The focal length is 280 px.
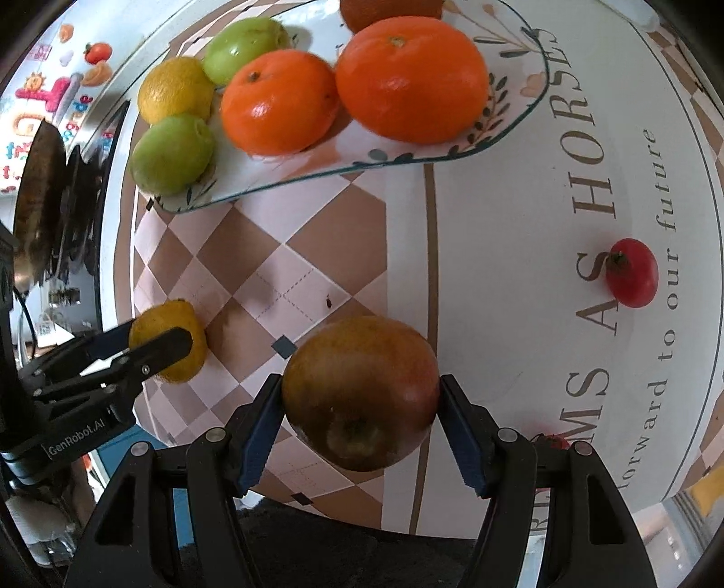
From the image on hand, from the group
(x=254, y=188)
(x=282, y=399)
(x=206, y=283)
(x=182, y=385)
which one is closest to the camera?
(x=282, y=399)

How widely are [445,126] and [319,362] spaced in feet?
0.321

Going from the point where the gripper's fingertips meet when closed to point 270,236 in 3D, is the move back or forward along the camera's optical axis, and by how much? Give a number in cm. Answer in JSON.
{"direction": "forward", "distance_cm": 2.7}

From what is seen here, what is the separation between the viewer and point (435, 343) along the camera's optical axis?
13.2 centimetres

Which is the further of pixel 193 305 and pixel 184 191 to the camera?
pixel 193 305

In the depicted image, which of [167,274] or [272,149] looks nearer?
[272,149]

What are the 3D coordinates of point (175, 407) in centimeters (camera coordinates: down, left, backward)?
(9.6, 17.6, -21.3)

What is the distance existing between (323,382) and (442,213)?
94 millimetres

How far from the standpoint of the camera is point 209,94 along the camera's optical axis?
0.136 meters

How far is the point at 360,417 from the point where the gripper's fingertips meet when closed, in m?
0.046

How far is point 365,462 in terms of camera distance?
0.283 ft

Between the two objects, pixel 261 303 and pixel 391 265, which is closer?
pixel 391 265

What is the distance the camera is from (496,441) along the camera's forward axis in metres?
0.069

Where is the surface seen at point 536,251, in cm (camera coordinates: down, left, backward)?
(-2.7, -8.3, -11.1)

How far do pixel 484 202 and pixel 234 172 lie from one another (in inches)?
5.79

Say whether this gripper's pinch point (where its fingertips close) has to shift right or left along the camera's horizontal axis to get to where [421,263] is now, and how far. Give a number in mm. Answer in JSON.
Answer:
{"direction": "right", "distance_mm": 28}

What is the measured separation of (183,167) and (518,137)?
19.0cm

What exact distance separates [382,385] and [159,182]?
17.3 cm

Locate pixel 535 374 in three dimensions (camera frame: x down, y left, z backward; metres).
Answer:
(0.033, -0.087, -0.116)

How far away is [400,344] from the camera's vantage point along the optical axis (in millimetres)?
95

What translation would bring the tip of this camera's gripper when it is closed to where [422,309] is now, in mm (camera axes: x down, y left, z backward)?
(-35, -29, -3)

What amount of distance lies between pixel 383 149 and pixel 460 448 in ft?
0.406

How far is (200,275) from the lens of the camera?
18.0 cm

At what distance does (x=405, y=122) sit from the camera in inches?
3.39

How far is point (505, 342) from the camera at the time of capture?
0.120 m

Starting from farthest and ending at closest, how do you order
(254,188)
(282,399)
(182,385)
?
(182,385) → (254,188) → (282,399)

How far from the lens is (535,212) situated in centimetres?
10.9
